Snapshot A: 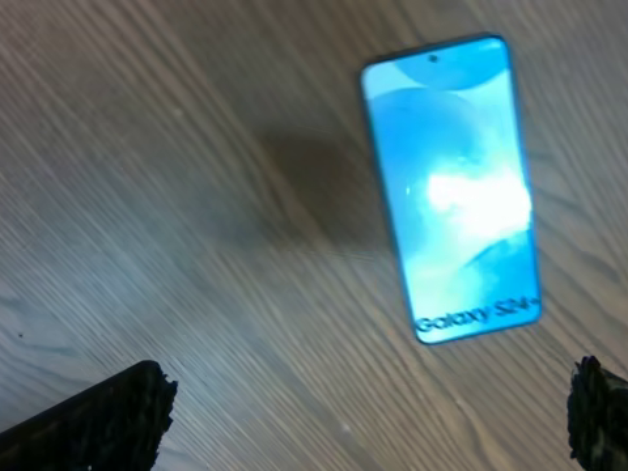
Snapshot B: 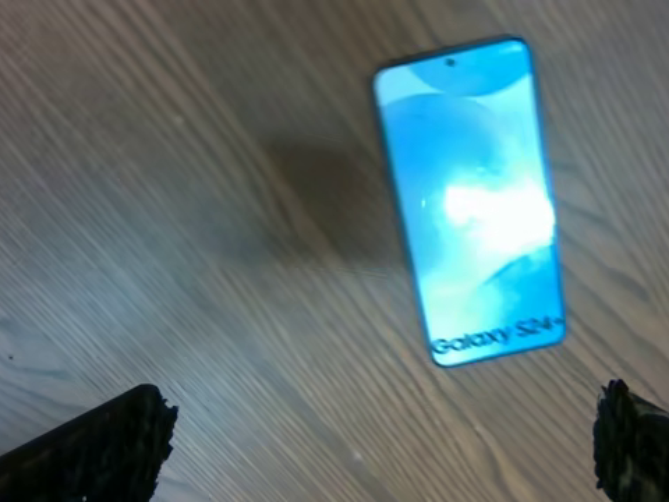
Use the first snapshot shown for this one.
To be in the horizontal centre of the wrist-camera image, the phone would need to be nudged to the left.
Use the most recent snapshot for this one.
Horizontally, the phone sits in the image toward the right.
